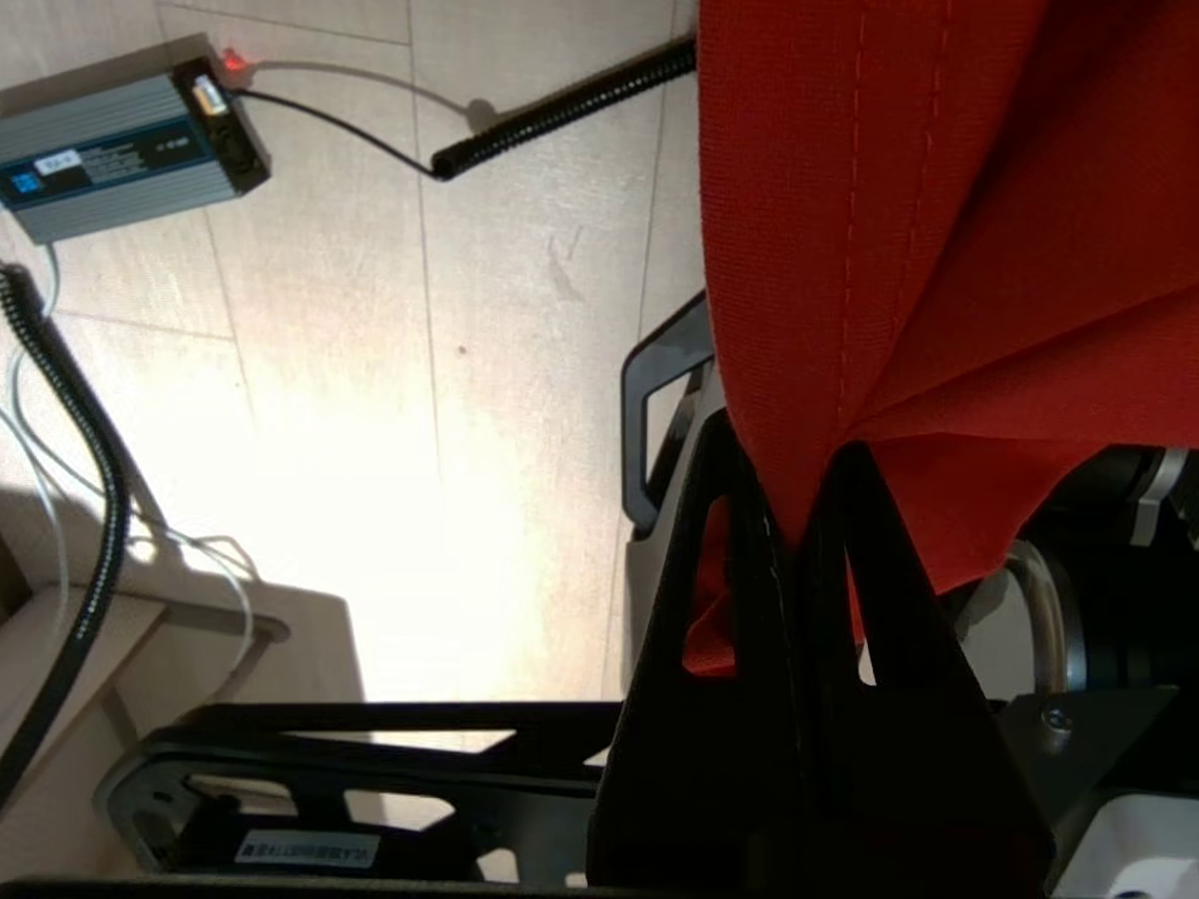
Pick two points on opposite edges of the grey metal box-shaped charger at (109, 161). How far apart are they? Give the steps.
Actual span ≈ 11.7 cm
Opposite edges: (90, 95), (127, 223)
Span in the image = √((127 - 90)² + (223 - 95)²) = 133 px
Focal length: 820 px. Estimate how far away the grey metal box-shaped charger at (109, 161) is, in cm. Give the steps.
Depth = focal length · actual span / span in the image = 820 · 11.7 / 133 = 72.1 cm
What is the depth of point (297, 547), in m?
1.05
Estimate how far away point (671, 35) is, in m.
0.64
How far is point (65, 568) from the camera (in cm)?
111.4
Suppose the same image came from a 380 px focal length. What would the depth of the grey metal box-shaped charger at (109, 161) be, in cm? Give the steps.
Depth = focal length · actual span / span in the image = 380 · 11.7 / 133 = 33.4 cm
